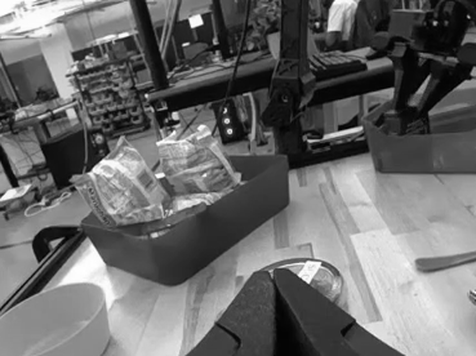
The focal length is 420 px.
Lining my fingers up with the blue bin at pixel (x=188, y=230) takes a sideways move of 6 cm left.
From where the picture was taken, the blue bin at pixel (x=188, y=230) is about 47 cm away.
